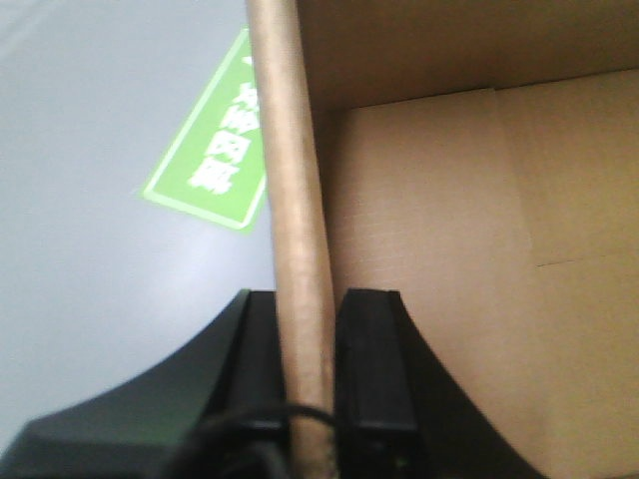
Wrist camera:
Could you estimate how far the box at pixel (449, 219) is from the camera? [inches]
The box at pixel (449, 219) sits about 11.9 in away.
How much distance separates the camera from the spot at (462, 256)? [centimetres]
Maybe 29.8 cm.
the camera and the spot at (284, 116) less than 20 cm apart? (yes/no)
yes
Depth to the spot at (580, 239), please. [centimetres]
Looks like 32.1 cm.
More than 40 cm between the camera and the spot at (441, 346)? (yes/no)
no
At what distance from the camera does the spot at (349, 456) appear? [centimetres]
7.4 cm, roughly.
